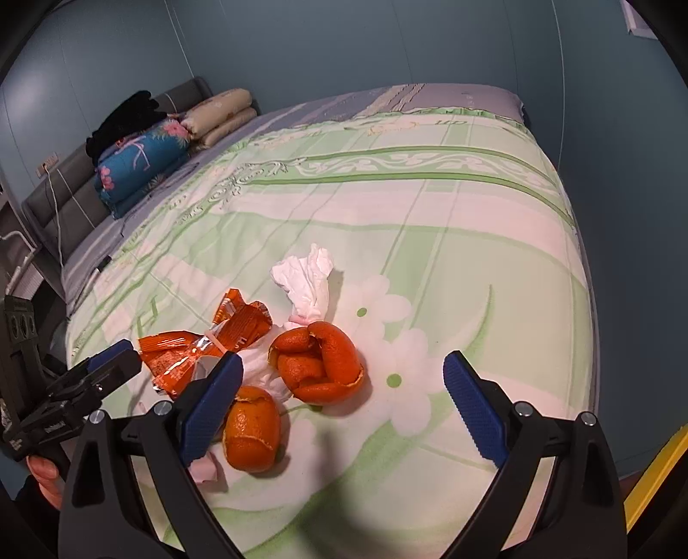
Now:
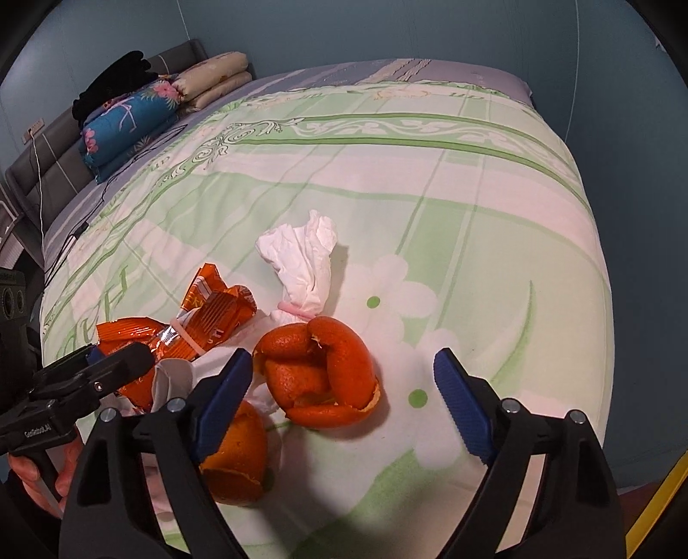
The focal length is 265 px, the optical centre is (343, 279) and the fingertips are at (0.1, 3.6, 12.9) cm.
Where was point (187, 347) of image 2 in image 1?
[218, 351]
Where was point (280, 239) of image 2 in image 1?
[288, 268]
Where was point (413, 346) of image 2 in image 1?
[390, 342]
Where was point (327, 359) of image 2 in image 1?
[321, 349]
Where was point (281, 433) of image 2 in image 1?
[291, 416]
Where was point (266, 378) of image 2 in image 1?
[280, 370]
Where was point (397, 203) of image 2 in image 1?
[383, 232]
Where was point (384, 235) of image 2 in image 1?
[372, 259]
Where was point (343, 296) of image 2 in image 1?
[339, 309]
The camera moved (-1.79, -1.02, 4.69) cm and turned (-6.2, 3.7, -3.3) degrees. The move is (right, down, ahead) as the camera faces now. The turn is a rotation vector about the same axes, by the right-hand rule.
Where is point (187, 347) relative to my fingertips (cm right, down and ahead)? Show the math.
Match in image 1: (218, 351)
Lens distortion: large, but it has little effect on this depth
Corrected for the turn = (218, 351) rotated by (6.2, -3.7, 3.3) degrees = (196, 315)
Shift in y = 315 - 347 = -32 px
Pixels from centre = 315 - 279 = 36 px
Depth = (focal length · move down - pixels from centre · move ahead) / shift = (265 · (-1.02) - 36 · 4.69) / (-32) = (-270.3 - 168.84) / (-32) = -439.14 / (-32) = 13.7 cm
Right of the camera ≈ -9.5 cm
Down from the camera ≈ 4.1 cm
Offset = (right, down, depth) - fingertips = (-9.5, 4.1, 13.7) - (0.1, 3.6, 12.9) = (-9.6, 0.5, 0.8) cm
Between the fingers? no
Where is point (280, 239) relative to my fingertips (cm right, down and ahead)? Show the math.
Match in image 1: (288, 268)
Lens distortion: small
Corrected for the turn = (288, 268) rotated by (6.2, -3.7, 3.3) degrees = (271, 235)
Shift in x = 271 - 280 = -9 px, too small to triangulate
Estimated depth ≈ 17.6 cm
Right of the camera ≈ -4.3 cm
Down from the camera ≈ -2.8 cm
Offset = (right, down, depth) - fingertips = (-4.3, -2.8, 17.6) - (0.1, 3.6, 12.9) = (-4.4, -6.4, 4.7) cm
Between the fingers? no
